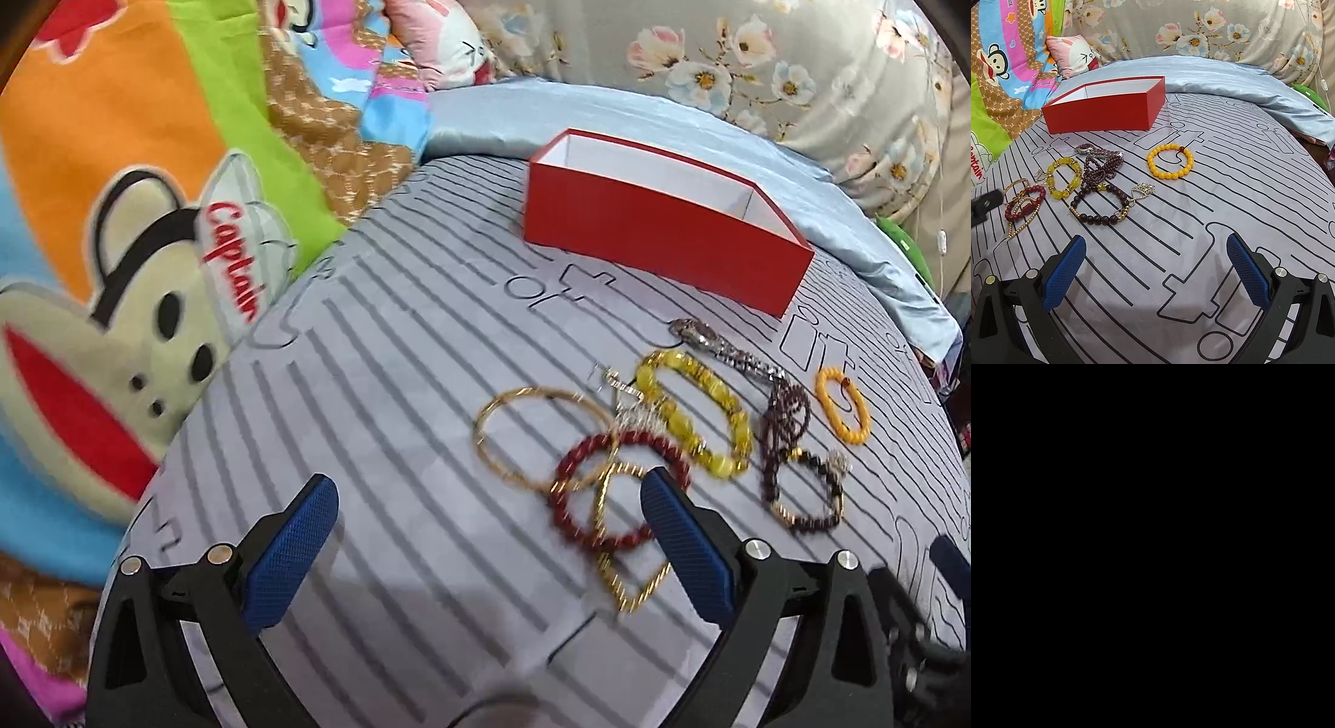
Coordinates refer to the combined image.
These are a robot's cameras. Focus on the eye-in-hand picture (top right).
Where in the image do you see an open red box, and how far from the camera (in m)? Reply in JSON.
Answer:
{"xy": [1106, 110], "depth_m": 0.267}

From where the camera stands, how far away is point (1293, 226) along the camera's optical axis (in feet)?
0.429

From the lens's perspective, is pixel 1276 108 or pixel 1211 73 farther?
pixel 1211 73

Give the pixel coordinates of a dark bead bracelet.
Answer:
(1100,207)

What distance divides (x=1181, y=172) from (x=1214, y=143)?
9.0cm

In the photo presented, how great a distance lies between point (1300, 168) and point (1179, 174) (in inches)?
7.61

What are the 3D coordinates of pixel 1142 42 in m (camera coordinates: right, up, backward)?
(-0.079, 0.970, -0.915)

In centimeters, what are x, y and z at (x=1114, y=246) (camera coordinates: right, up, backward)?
(-3.3, -5.5, -14.0)

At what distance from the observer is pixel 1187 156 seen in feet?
0.721

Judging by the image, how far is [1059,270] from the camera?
0.071 meters

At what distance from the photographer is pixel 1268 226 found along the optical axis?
5.40 inches

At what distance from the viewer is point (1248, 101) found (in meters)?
0.436

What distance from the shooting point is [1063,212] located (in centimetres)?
16.9

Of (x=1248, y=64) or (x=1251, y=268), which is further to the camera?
(x=1248, y=64)

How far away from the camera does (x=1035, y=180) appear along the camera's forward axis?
0.214 metres

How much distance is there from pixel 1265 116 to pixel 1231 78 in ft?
1.202

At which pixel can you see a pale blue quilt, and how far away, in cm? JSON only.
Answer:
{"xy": [1226, 81], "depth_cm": 49.5}

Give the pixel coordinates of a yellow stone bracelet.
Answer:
(1063,179)

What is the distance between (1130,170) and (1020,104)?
1.735ft

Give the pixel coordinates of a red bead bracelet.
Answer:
(1038, 193)

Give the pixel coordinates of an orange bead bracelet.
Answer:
(1170, 164)

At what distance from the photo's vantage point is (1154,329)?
0.086 metres

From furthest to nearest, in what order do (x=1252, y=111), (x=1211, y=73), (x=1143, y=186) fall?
(x=1211, y=73) > (x=1252, y=111) > (x=1143, y=186)
